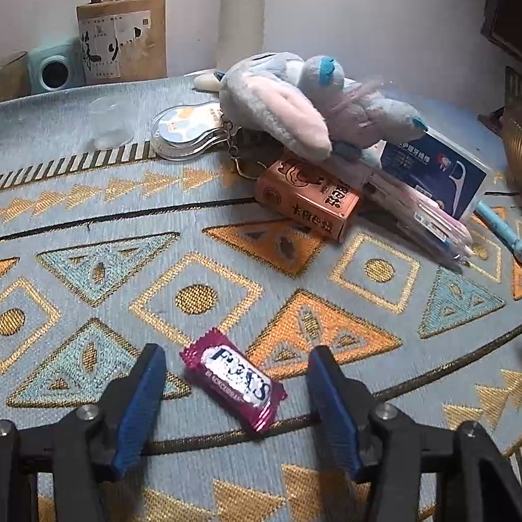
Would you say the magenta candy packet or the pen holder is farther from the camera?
Ranking the magenta candy packet and the pen holder by depth, the farther comes out as the pen holder.

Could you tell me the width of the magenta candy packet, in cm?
A gripper closing on the magenta candy packet needs an opening of about 1.8 centimetres.

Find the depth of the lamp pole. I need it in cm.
The range from the camera to the lamp pole is 22.1 centimetres.

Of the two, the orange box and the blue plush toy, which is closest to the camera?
Of the orange box and the blue plush toy, the camera is closer to the blue plush toy.

